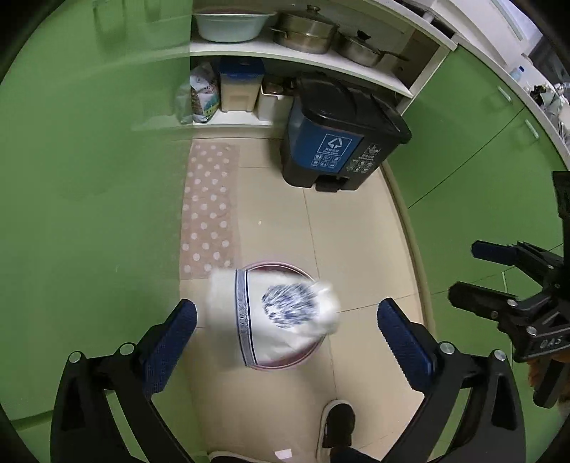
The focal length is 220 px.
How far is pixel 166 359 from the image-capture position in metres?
0.07

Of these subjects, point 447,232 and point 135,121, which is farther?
point 447,232

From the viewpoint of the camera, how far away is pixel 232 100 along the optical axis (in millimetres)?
764

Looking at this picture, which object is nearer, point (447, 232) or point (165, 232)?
point (165, 232)

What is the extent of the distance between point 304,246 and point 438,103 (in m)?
0.79

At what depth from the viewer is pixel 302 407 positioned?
0.55 m

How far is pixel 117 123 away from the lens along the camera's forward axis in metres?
0.18

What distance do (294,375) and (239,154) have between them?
2.837ft

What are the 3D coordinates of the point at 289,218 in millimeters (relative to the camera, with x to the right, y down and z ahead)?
(11, -80, 795)

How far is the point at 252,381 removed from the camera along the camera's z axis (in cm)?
55.5

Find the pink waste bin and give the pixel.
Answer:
(303,353)

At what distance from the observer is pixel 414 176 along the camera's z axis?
2.612ft

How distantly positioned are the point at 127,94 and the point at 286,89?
705 mm

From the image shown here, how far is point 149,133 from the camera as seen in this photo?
31.0 centimetres

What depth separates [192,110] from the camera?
0.70 meters

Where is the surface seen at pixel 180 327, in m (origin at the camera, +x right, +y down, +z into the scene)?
(-0.049, 0.040, 0.086)

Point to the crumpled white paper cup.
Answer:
(273, 317)

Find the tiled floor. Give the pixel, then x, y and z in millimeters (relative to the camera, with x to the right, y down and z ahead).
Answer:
[338, 221], at (205, -75, 841)

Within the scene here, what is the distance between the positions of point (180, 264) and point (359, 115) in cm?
72.3

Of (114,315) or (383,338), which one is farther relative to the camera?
(383,338)
